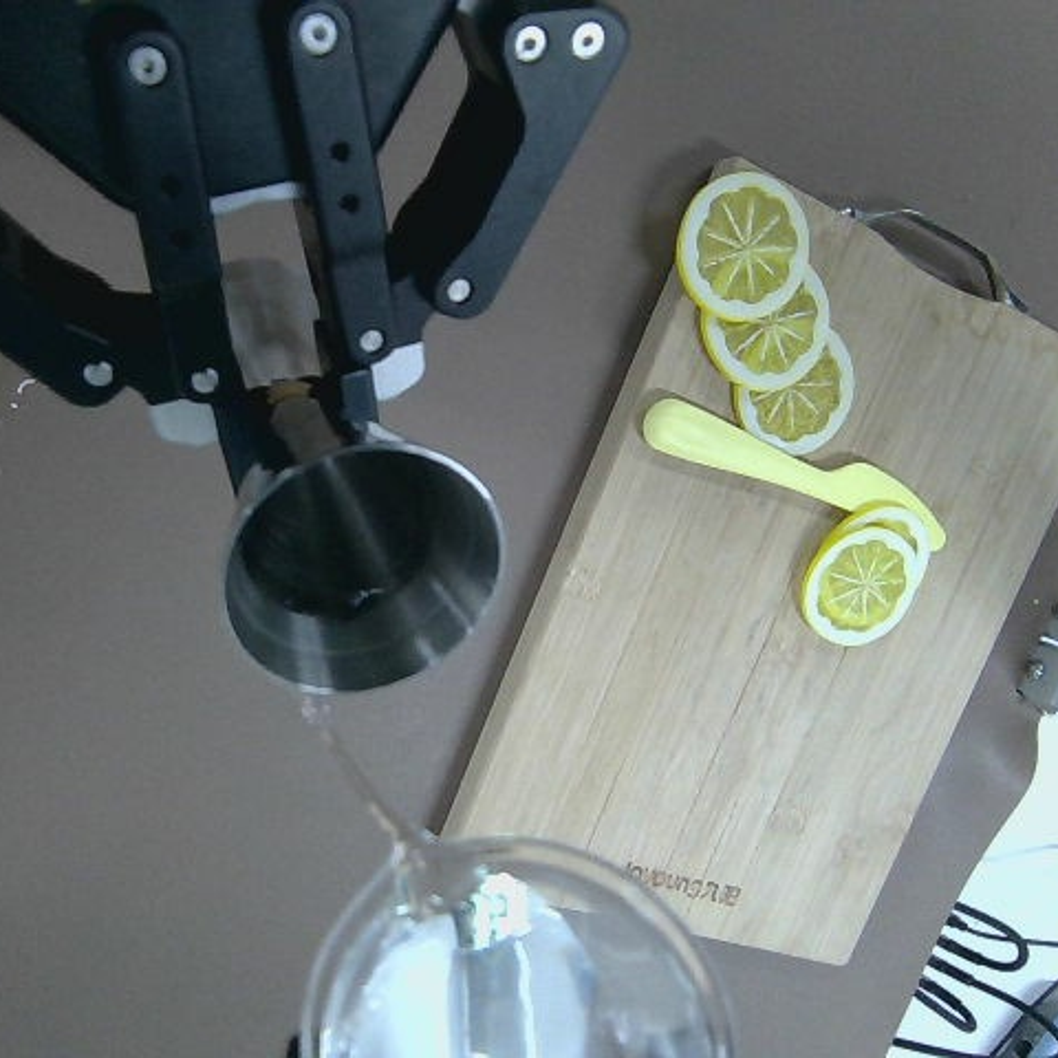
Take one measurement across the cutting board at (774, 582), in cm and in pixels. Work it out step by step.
Actual size ≈ 30.0 cm
Edges: (639, 876), (919, 270)
Apparent size = √((919 - 639)² + (876 - 270)²) = 668 px
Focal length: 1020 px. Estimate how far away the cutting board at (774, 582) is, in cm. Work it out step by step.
Distance = focal length · actual size / apparent size = 1020 · 30.0 / 668 = 45.8 cm
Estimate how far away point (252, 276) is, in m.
0.221
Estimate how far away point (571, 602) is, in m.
0.434
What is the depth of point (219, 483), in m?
0.397
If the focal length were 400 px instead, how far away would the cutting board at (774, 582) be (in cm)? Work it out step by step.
Distance = focal length · actual size / apparent size = 400 · 30.0 / 668 = 18.0 cm
